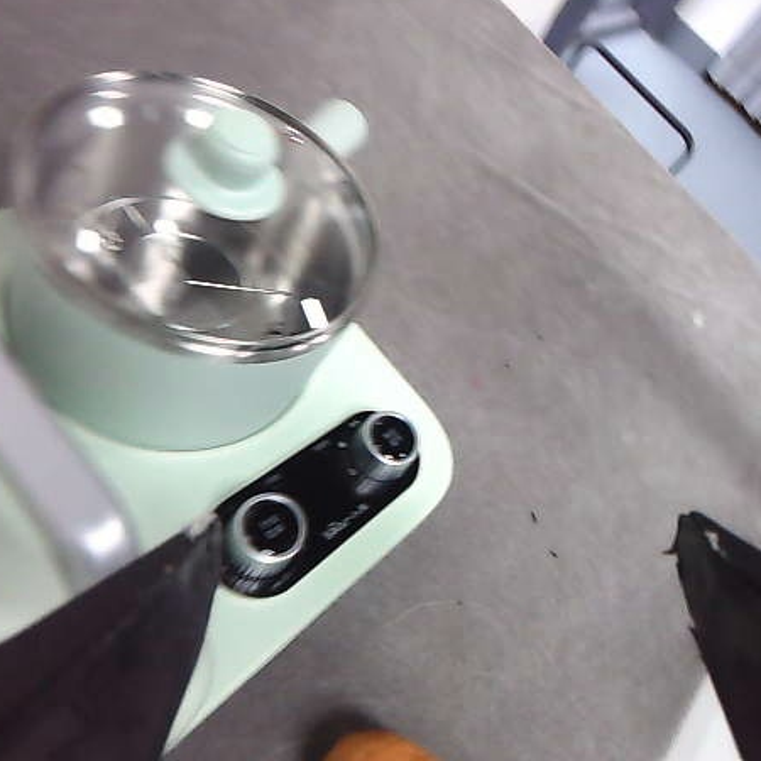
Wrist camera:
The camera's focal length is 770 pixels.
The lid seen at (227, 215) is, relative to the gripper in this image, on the left.
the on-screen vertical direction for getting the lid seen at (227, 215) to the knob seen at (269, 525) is down
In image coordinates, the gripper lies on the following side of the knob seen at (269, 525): right.
